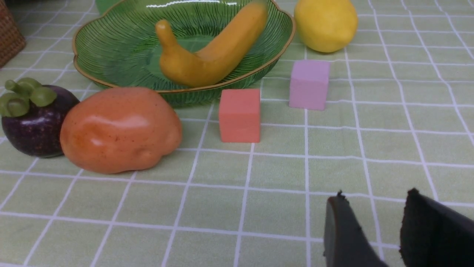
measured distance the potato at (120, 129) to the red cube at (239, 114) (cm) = 9.4
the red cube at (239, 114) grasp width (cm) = 3.5
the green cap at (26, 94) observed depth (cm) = 27.6
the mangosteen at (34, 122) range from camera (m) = 0.278
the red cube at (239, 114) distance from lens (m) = 0.279
